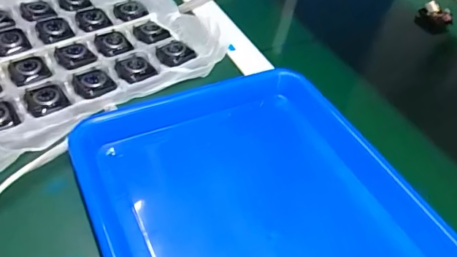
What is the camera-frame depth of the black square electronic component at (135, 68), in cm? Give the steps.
Edges: (117, 75), (151, 64)
Actual size across the line of sight ≈ 4.0 cm
Size in the image = √((151 − 117)² + (75 − 64)²) = 36 px
Focal length ≈ 420 px
Depth = focal length × actual size ÷ size in the image = 420 × 4.0 ÷ 36 = 46.7 cm
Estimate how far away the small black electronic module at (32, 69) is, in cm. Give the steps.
Edges: (9, 76), (46, 65)
Actual size across the line of sight ≈ 4.2 cm
Size in the image = √((46 − 9)² + (76 − 65)²) = 39 px
Depth = focal length × actual size ÷ size in the image = 420 × 4.2 ÷ 39 = 45.2 cm
